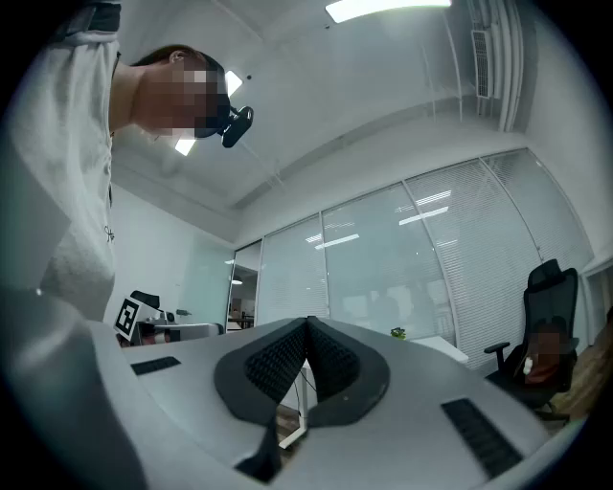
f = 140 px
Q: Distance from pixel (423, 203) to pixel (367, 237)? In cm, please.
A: 68.9 cm
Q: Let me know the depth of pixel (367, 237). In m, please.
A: 1.428 m
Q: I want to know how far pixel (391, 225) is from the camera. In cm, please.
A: 132.9 cm
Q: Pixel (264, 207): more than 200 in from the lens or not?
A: no
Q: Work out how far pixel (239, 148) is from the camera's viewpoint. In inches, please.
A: 78.9 in
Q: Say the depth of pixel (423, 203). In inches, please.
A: 47.0 in
